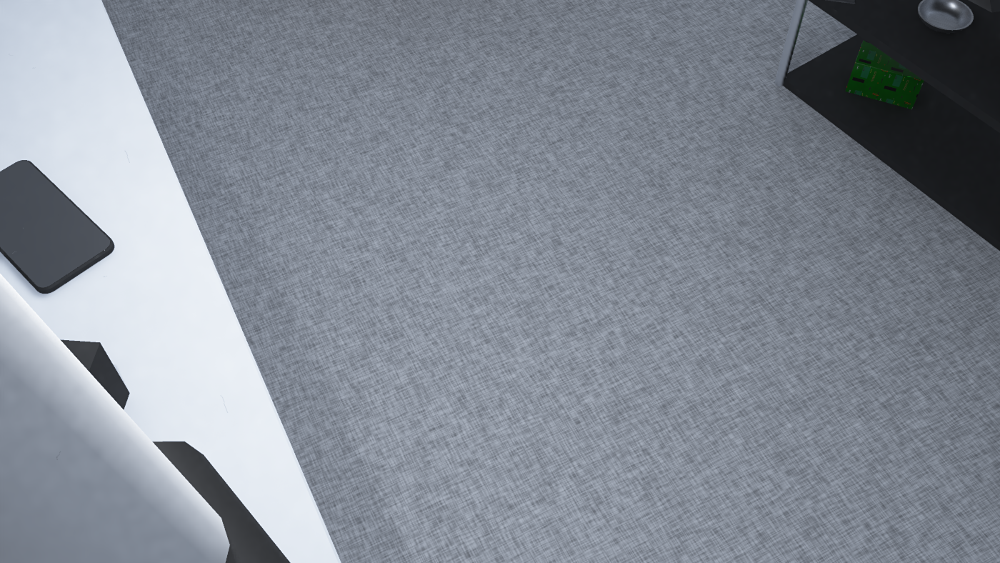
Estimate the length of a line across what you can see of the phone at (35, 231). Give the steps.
Real span: about 7.9 cm
Opposite edges: (8, 259), (69, 198)
Span in the image = sqrt((69 - 8)^2 + (259 - 198)^2) = 86 px
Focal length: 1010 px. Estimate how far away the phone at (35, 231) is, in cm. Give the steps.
Distance from the camera = focal length * real span / span in the image = 1010 * 7.9 / 86 = 92.8 cm
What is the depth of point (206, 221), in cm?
176.0
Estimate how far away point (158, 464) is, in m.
0.429
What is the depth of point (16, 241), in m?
0.922
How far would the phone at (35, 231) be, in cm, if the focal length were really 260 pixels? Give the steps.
Distance from the camera = focal length * real span / span in the image = 260 * 7.9 / 86 = 23.9 cm
